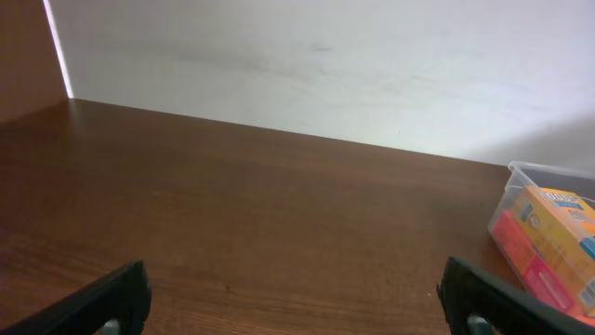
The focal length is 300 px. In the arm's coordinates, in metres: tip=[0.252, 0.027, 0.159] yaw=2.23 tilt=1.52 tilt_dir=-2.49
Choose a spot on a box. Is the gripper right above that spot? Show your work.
Box: pixel (542, 224)
Where the gripper would land: below the image
Gap right in the image: about 0.279 m
Gap up in the image: about 0.189 m
Image right, in the arm's axes = (cos(yaw), sin(yaw)) = (cos(2.23), sin(2.23)) = (-0.612, 0.790)
Image up, in the arm's axes = (-sin(yaw), cos(yaw)) = (-0.790, -0.612)
Move = gap right * image right + gap up * image up = 0.279 * (-0.612, 0.790) + 0.189 * (-0.790, -0.612) = (-0.320, 0.105) m
Target = tip + move = (0.252, 0.027) + (-0.320, 0.105) = (-0.068, 0.132) m
Distance to move = sqrt((-0.320)^2 + 0.105^2) = 0.337 m
Lined up (within 0.02 m)? 0.337 >= 0.02, so no
